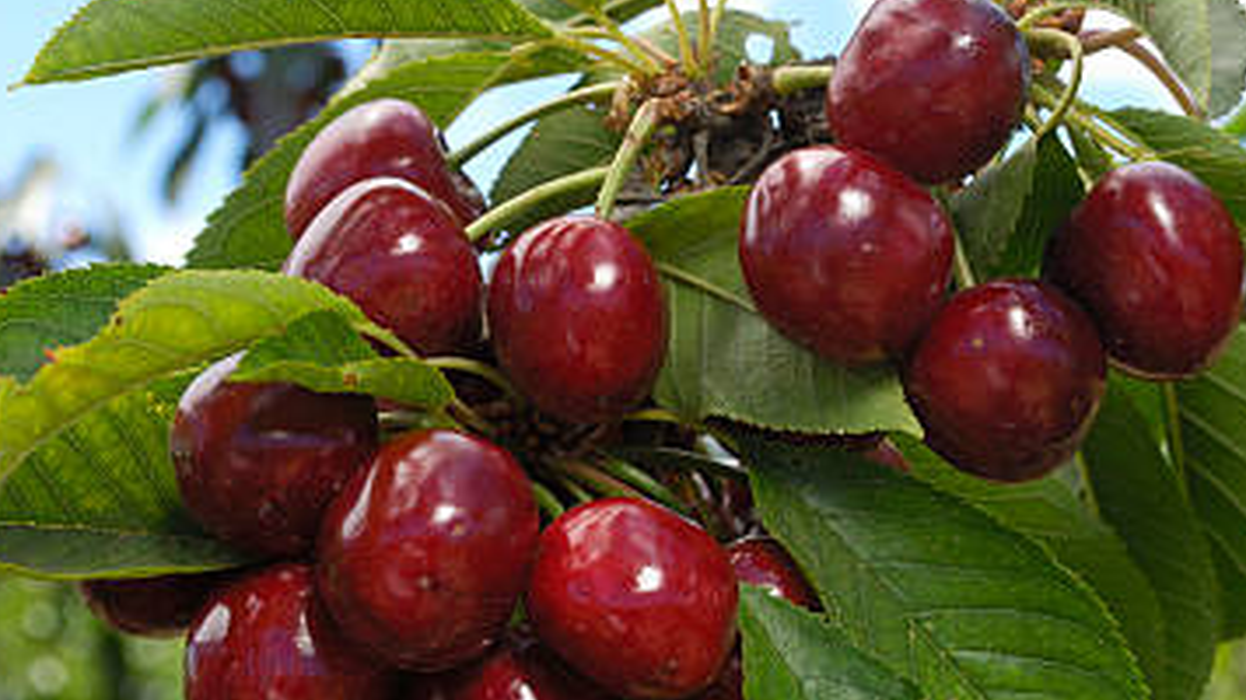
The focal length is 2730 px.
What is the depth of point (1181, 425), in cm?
40.3
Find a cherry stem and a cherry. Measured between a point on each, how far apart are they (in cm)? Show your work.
Cherry stem: at (530, 117), depth ≈ 36.0 cm
Cherry: at (428, 551), depth ≈ 28.9 cm
Gap across the image ≈ 5.7 cm
Depth gap = 36.0 - 28.9 = 7.1 cm
Distance = sqrt(gap across the image^2 + depth gap^2) = sqrt(5.7^2 + 7.1^2) = 9.1 cm
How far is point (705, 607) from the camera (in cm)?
29.8
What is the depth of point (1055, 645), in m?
0.312
